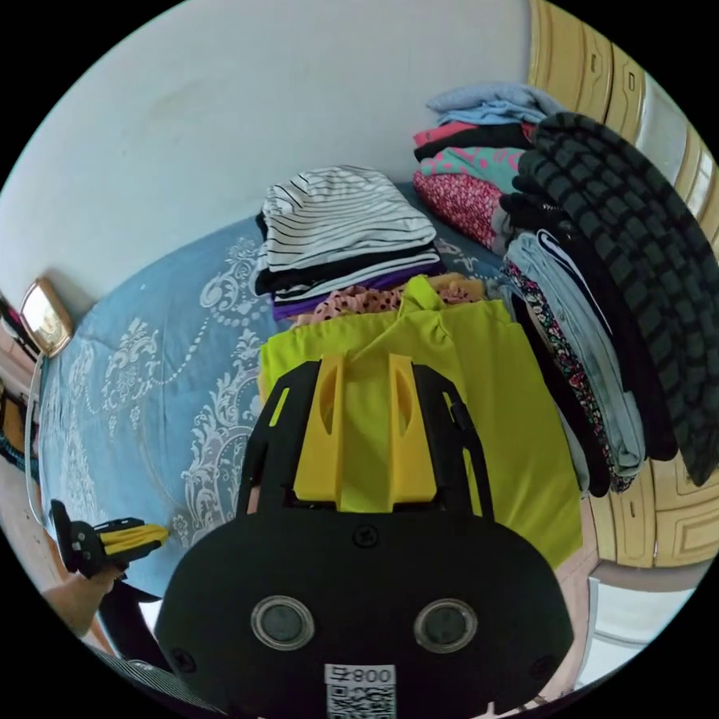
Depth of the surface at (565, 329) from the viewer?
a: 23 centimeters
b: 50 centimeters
a
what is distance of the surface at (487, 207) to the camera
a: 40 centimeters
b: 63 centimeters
a
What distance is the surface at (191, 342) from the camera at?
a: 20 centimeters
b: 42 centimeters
b
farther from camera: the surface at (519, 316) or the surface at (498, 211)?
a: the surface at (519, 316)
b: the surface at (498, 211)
b
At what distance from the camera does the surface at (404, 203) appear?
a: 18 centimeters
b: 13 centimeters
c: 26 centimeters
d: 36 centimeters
d
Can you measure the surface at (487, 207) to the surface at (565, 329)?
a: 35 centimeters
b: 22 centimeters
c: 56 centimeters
a
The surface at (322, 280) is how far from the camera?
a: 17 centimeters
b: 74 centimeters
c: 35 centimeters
c
